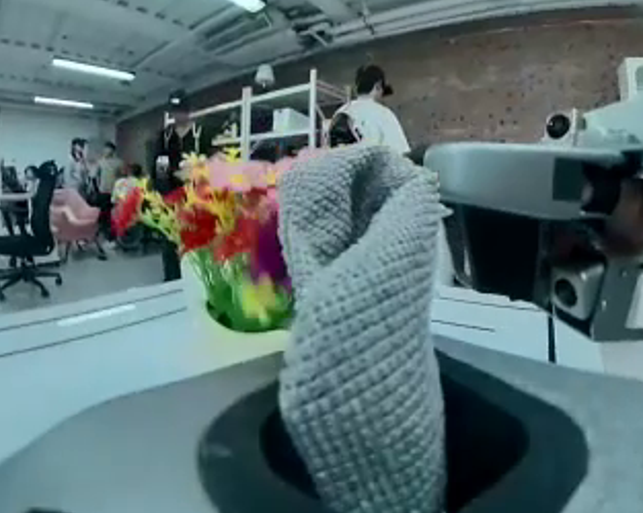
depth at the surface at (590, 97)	176.5 centimetres
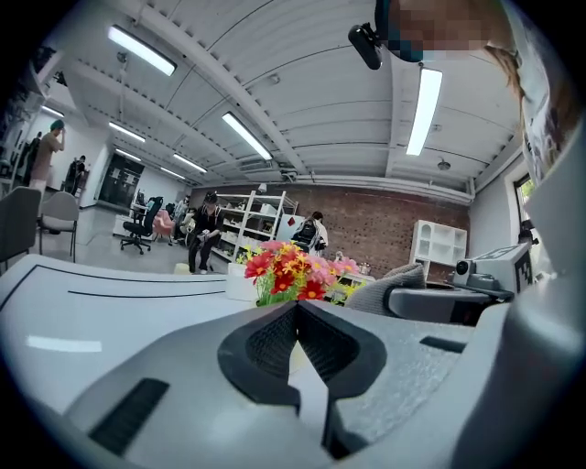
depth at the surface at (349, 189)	301.9 centimetres
